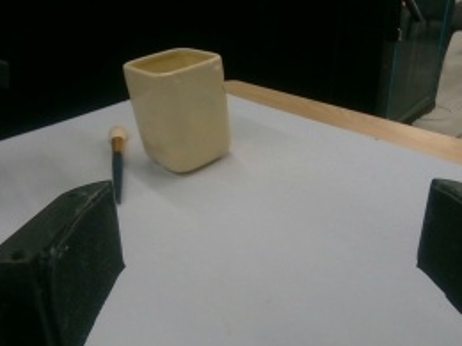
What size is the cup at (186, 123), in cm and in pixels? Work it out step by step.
True size ~ 13.6 cm
Opposite edges: (168, 49), (197, 167)
Size in the image = sqrt((197 - 168)**2 + (167 - 49)**2) = 122 px
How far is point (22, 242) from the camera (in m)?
0.073
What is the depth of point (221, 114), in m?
0.409
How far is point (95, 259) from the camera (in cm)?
8.9
